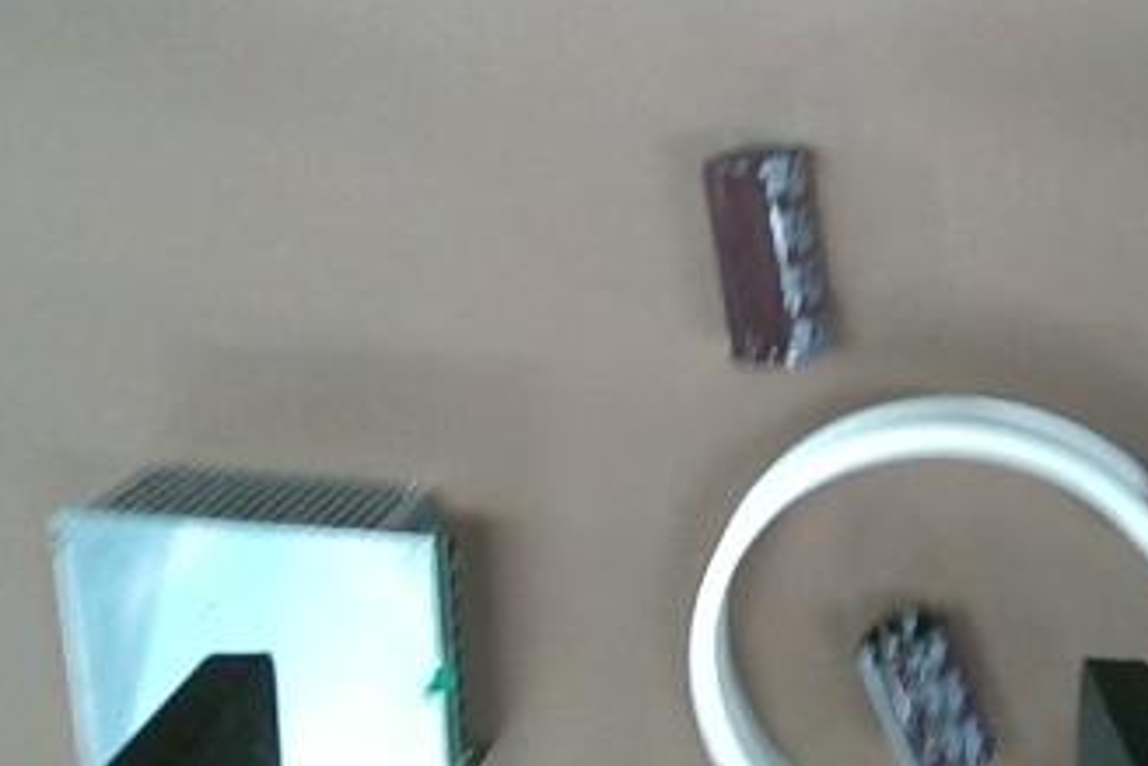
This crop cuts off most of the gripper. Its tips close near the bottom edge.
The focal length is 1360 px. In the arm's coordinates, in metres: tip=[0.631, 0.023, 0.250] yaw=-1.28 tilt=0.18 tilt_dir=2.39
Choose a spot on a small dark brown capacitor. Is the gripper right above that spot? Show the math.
Small dark brown capacitor: pixel (771, 253)
Spot straight below the gripper: (860, 277)
Error right in the image ≈ -0.023 m
Error up in the image ≈ 0.012 m
Image right, in the arm's axes = (cos(yaw), sin(yaw)) = (cos(-1.28), sin(-1.28)) = (0.287, -0.958)
Image up, in the arm's axes = (-sin(yaw), cos(yaw)) = (0.958, 0.287)
Move = error right × image right + error up × image up = -0.023 × (0.287, -0.958) + 0.012 × (0.958, 0.287) = (0.005, 0.025) m
Goal = tip + move = (0.631, 0.023) + (0.005, 0.025) = (0.636, 0.048) m
Distance to move = √(0.005² + 0.025²) = 0.025 m
Lined up (within 0.02 m)? 0.025 ≥ 0.02, so no
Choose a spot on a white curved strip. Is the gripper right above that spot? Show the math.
White curved strip: pixel (810, 470)
Spot straight below the gripper: (860, 277)
Error right in the image ≈ -0.013 m
Error up in the image ≈ -0.055 m
Image right, in the arm's axes = (cos(yaw), sin(yaw)) = (cos(-1.28), sin(-1.28)) = (0.287, -0.958)
Image up, in the arm's axes = (-sin(yaw), cos(yaw)) = (0.958, 0.287)
Move = error right × image right + error up × image up = -0.013 × (0.287, -0.958) + (-0.055) × (0.958, 0.287) = (-0.056, -0.003) m
Goal = tip + move = (0.631, 0.023) + (-0.056, -0.003) = (0.575, 0.020) m
Distance to move = √((-0.056)² + (-0.003)²) = 0.056 m
Lined up (within 0.02 m)? 0.056 ≥ 0.02, so no
